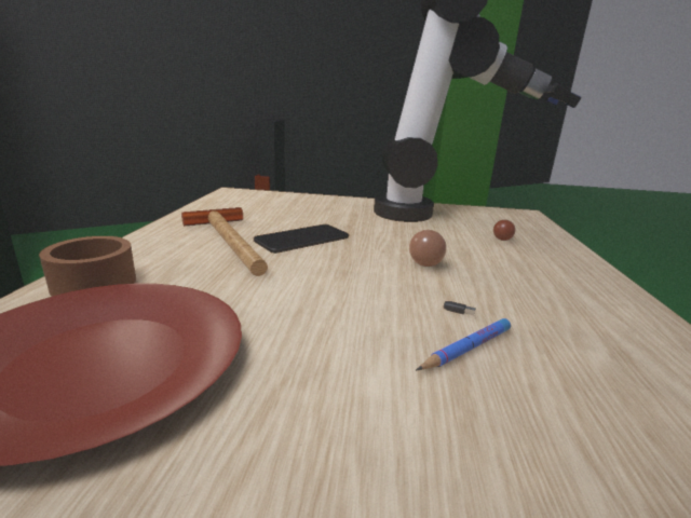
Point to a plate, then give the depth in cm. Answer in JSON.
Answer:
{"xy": [106, 364], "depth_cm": 35.8}

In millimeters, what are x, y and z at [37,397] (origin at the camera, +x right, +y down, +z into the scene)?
(-243, 109, 316)

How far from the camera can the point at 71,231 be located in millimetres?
2469

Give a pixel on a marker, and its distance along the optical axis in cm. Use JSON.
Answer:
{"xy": [465, 344], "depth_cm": 40.1}

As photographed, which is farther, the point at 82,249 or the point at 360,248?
the point at 360,248

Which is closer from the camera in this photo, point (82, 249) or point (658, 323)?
point (658, 323)

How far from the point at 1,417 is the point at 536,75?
919 mm

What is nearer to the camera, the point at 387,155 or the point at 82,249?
the point at 82,249

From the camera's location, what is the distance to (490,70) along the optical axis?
781 millimetres

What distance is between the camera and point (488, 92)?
1.487m

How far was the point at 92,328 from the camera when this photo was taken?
0.410 meters

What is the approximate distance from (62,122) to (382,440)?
276.0 centimetres

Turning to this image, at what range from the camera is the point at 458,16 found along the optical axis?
28.10 inches

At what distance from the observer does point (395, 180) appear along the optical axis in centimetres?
81.9

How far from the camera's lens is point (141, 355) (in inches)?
14.65

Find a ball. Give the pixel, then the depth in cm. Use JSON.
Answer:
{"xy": [504, 230], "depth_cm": 73.6}

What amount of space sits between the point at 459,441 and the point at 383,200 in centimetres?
62.8

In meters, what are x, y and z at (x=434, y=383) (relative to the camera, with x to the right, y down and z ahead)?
(0.080, 0.112, 0.361)

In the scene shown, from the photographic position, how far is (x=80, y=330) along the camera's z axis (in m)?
0.405

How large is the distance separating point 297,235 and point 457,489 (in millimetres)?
504
